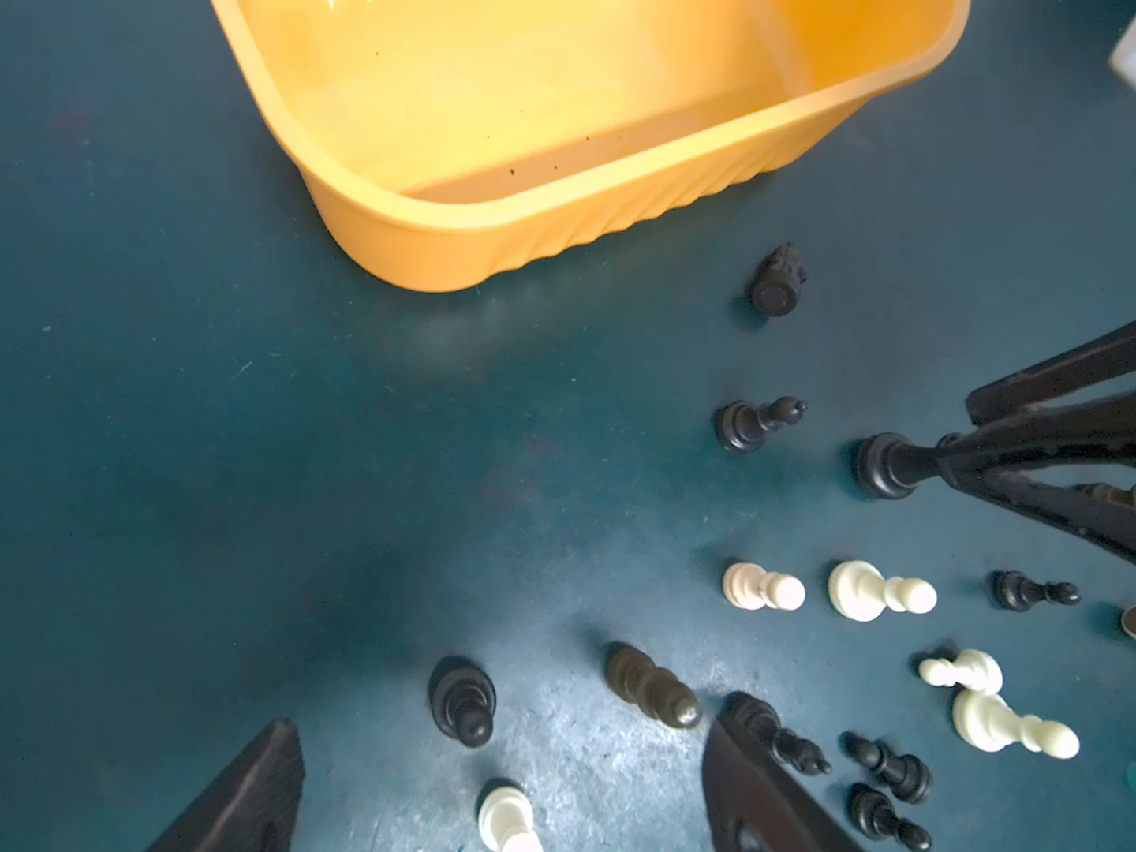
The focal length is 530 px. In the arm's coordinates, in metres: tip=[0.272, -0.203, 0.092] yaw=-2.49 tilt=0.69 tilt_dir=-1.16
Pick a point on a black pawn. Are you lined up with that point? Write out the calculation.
Black pawn: at (463, 704)
Going straight down, the gripper lands at: (454, 682)
Gap right in the picture ~ 0.002 m
Gap up in the picture ~ -0.004 m
Picture right, in the arm's axes = (cos(yaw), sin(yaw)) = (cos(-2.49), sin(-2.49)) = (-0.795, -0.606)
Picture up, in the arm's axes = (-sin(yaw), cos(yaw)) = (0.606, -0.795)
Move = gap right * picture right + gap up * picture up = 0.002 * (-0.795, -0.606) + (-0.004) * (0.606, -0.795) = (-0.004, 0.002) m
Target = tip + move = (0.272, -0.203) + (-0.004, 0.002) = (0.268, -0.201) m
Distance to move = sqrt((-0.004)**2 + 0.002**2) = 0.004 m
Lined up (within 0.02 m)? 0.004 < 0.02, so yes
